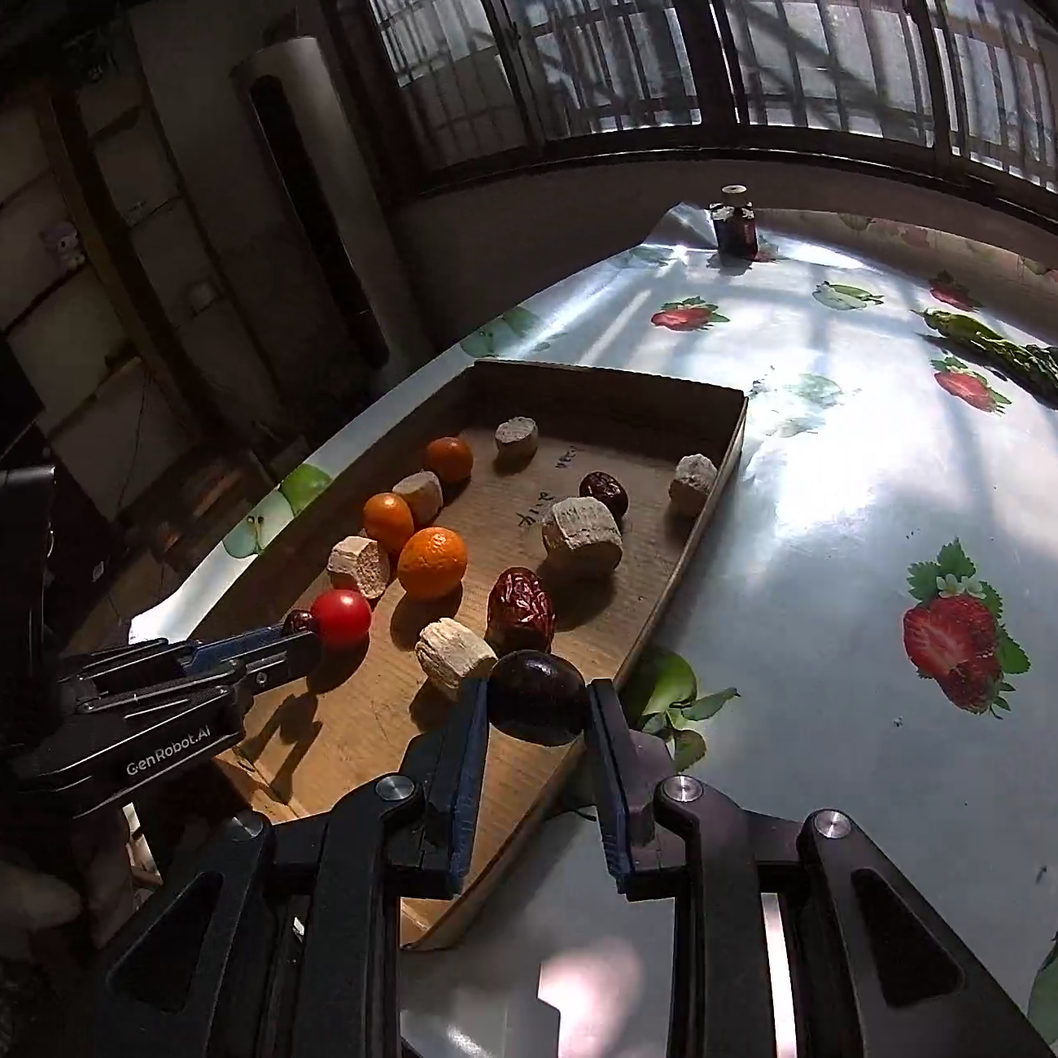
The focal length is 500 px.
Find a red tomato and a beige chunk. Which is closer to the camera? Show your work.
Red tomato: at (341, 611), depth: about 22.2 cm
Beige chunk: at (449, 652), depth: about 19.0 cm
Depths: 19.0 < 22.2
Closer to the camera: beige chunk
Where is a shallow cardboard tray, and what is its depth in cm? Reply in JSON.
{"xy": [318, 736], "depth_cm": 20.7}
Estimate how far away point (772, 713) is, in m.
0.170
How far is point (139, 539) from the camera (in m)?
1.277
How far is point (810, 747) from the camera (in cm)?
15.6
